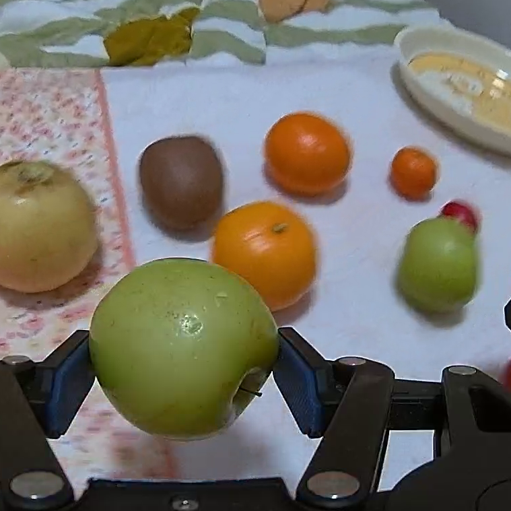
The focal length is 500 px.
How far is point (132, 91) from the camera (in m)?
0.406
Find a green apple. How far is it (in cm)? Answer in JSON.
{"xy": [183, 345], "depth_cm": 12.2}
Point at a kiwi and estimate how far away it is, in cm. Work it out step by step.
Location: (179, 168)
Edges: (181, 136), (181, 230)
Size in pixels = 230 − 136 = 94 px
Real size ≈ 5.8 cm
Depth = focal length × real size ÷ size in pixels = 500 × 5.8 ÷ 94 = 30.9 cm
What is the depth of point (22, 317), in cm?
26.1
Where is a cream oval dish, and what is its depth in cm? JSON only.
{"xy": [482, 89], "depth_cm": 43.9}
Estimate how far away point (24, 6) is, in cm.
84.3
